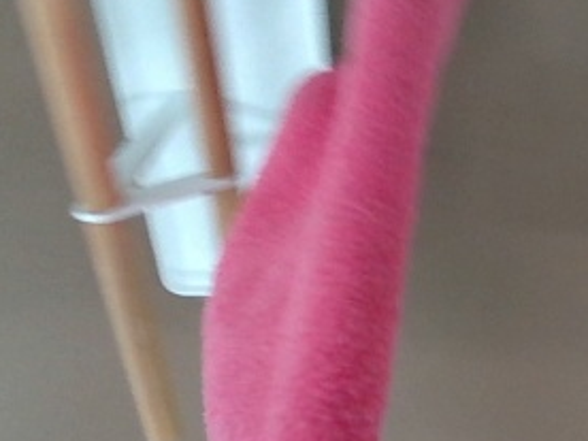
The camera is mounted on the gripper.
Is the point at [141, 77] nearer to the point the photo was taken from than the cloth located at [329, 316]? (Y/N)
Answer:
N
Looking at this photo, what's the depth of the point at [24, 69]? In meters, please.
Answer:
0.441
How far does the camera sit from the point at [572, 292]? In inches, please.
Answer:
17.8
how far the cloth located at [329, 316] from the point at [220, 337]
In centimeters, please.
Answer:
3.8
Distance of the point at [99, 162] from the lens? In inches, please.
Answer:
12.3
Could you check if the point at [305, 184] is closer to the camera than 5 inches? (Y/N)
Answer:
N
